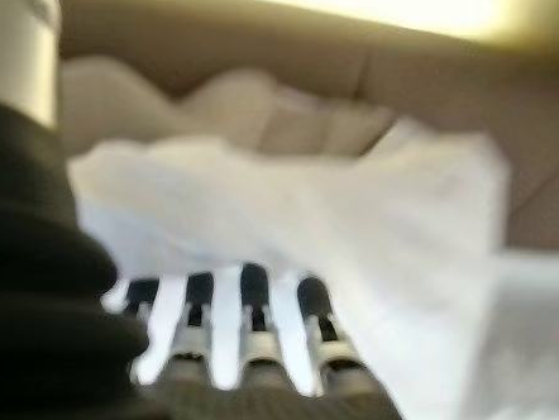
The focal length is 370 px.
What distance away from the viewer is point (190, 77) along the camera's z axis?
0.836 ft

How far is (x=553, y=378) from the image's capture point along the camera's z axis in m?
0.387

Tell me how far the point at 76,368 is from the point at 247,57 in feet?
0.791

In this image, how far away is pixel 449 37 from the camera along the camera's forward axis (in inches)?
11.40

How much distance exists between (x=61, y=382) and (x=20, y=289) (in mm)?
15

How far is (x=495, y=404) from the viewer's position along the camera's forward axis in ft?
1.160

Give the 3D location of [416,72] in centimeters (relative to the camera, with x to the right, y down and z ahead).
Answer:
(8.6, -8.7, 27.6)

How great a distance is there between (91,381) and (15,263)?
2.0cm

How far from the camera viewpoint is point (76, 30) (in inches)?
9.10

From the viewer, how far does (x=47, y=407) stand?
43mm

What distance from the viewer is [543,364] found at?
1.288 ft

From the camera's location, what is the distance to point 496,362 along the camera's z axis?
0.378 metres

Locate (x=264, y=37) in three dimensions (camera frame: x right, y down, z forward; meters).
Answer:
(-0.011, -0.110, 0.256)

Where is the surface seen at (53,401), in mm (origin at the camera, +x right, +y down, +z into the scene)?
(-30, 26, 44)

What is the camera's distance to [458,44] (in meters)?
0.288
